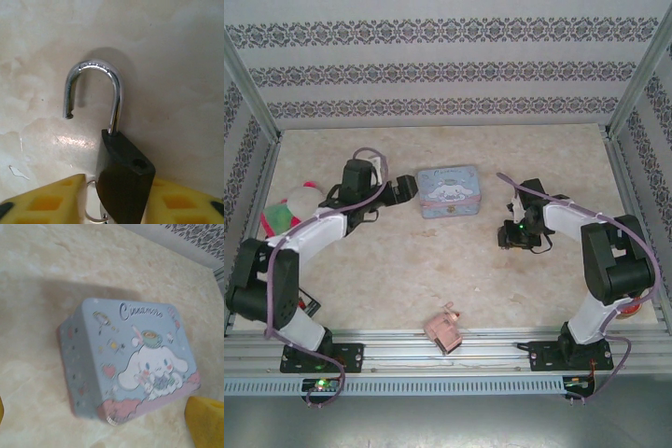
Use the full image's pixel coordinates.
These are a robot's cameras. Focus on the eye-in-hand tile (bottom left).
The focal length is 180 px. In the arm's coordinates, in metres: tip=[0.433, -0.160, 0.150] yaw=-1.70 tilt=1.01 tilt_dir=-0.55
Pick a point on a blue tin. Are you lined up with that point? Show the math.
Blue tin: at (133, 359)
Spot straight below the gripper: (24, 412)
Gap right in the picture: about 0.087 m
Gap up in the picture: about 0.055 m
Picture right, in the arm's axes = (cos(yaw), sin(yaw)) = (cos(-1.70), sin(-1.70)) = (-0.129, -0.992)
Picture up, in the arm's axes = (-sin(yaw), cos(yaw)) = (0.992, -0.129)
Move = gap right * picture right + gap up * picture up = 0.087 * (-0.129, -0.992) + 0.055 * (0.992, -0.129) = (0.043, -0.093) m
Goal = tip + move = (0.433, -0.160) + (0.043, -0.093) = (0.476, -0.253) m
Distance to move = sqrt(0.043^2 + (-0.093)^2) = 0.102 m
Lined up (within 0.02 m)? 0.102 >= 0.02, so no
